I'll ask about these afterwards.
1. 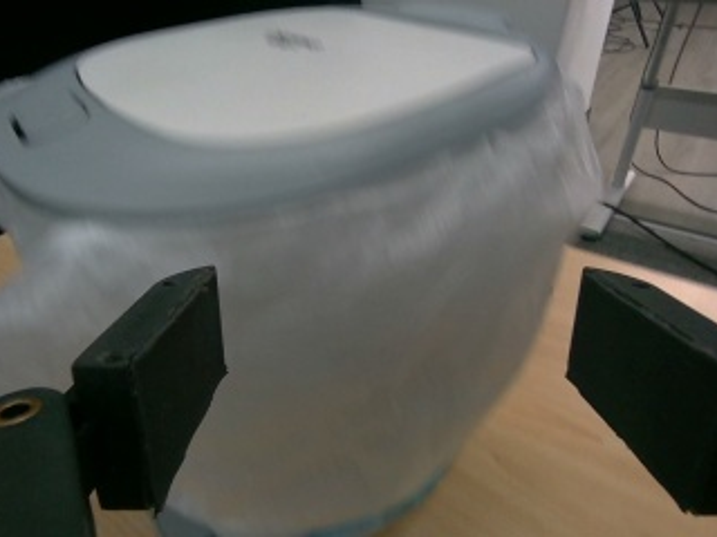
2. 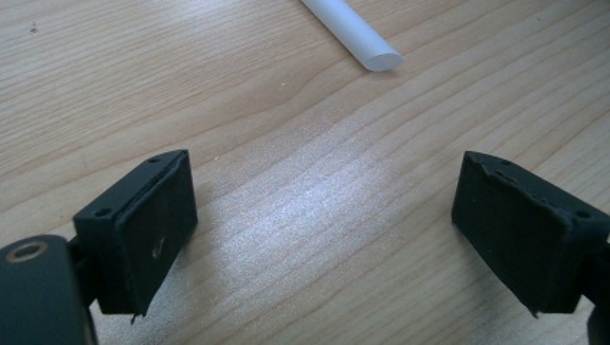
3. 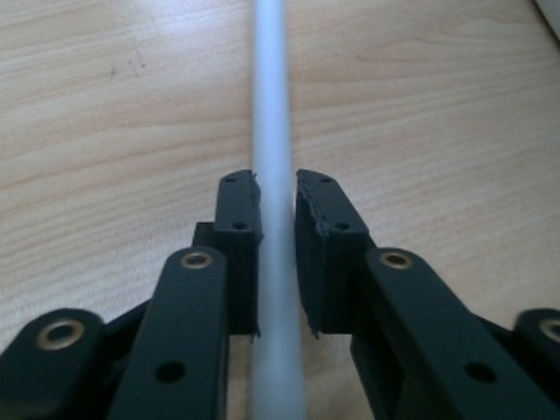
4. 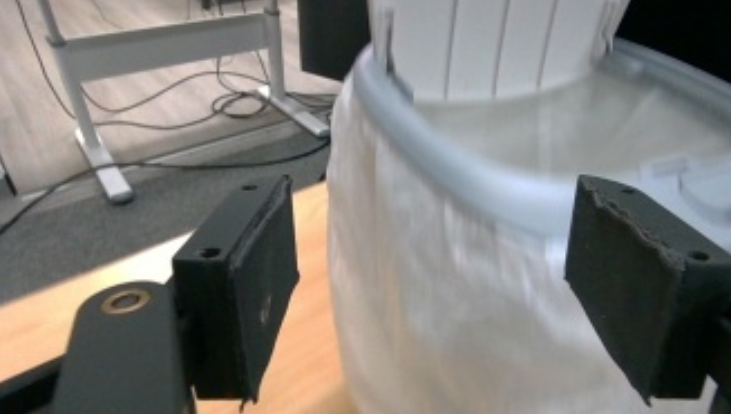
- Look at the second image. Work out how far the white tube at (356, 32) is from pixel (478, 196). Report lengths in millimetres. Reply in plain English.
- About 81 mm apart.
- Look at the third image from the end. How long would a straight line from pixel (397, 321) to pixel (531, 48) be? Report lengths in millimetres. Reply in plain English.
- They're about 128 mm apart.
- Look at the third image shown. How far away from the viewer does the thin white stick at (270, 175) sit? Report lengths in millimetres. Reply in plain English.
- Depth: 104 mm.
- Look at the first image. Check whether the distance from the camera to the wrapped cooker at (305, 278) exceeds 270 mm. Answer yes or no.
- No.
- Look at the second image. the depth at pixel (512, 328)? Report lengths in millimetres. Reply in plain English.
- Close to 89 mm.
